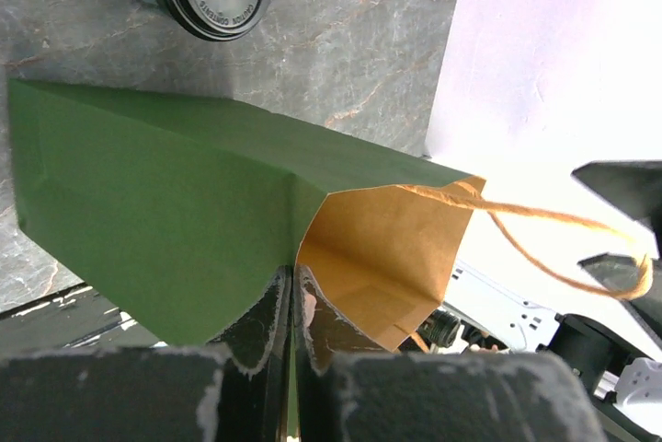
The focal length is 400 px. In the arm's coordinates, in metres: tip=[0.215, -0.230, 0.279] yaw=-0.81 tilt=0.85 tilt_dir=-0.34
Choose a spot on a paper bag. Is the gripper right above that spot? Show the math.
Paper bag: pixel (177, 188)
Spot straight below the gripper: (52, 125)
Offset right in the image ≈ -0.005 m, after correcting for the viewing angle (in raw pixels, the point is right of the landing spot)
Offset up in the image ≈ 0.013 m, after correcting for the viewing angle (in raw pixels, the point is below the landing spot)
Image right, in the arm's axes = (cos(yaw), sin(yaw)) = (cos(-0.81), sin(-0.81)) = (0.689, -0.724)
Image up, in the arm's axes = (-sin(yaw), cos(yaw)) = (0.724, 0.689)
Move = offset right · image right + offset up · image up = -0.005 · (0.689, -0.724) + 0.013 · (0.724, 0.689) = (0.006, 0.013) m
Target = tip + move = (0.215, -0.230) + (0.006, 0.013) = (0.221, -0.217) m
Length of the move = √(0.006² + 0.013²) = 0.014 m
Lined up (within 0.02 m)? 0.014 < 0.02, so yes
